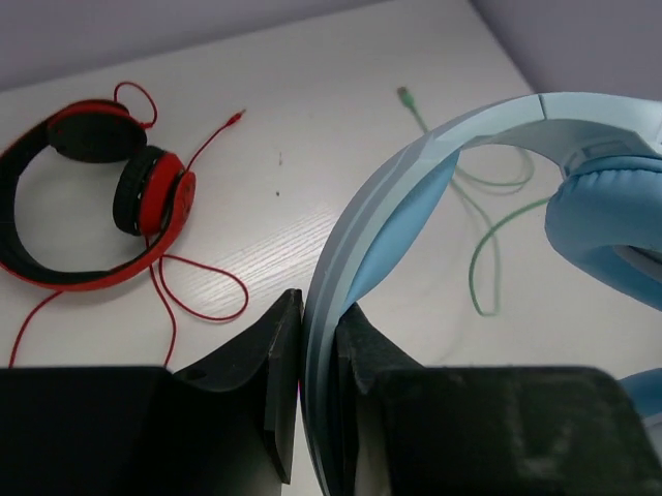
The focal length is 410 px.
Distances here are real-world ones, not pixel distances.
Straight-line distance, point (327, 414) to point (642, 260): 4.9 in.
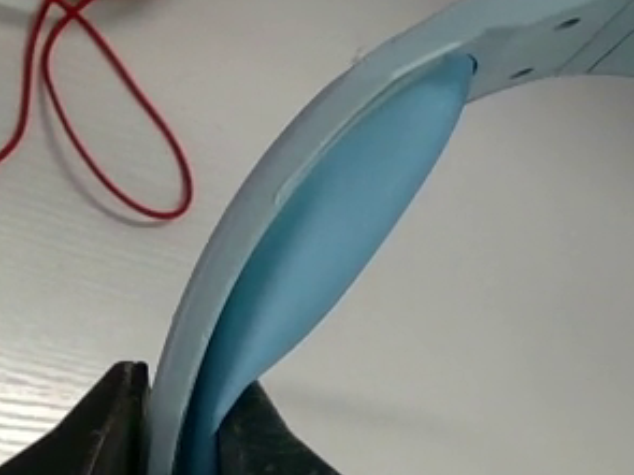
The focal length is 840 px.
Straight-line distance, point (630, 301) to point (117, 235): 14.9 in.
